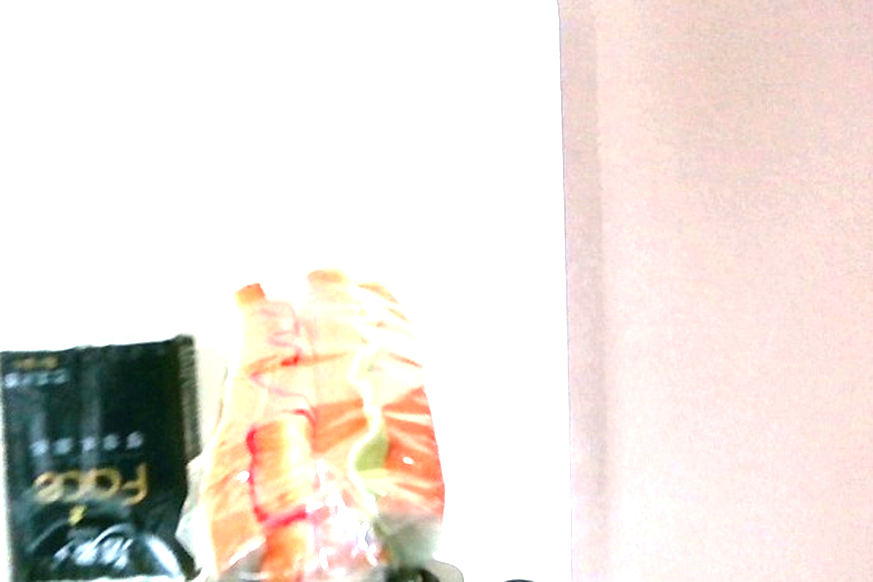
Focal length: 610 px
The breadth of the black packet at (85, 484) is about 2.1 inches.
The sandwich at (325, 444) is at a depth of 4.7 inches.
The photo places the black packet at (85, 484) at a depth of 6.9 inches.
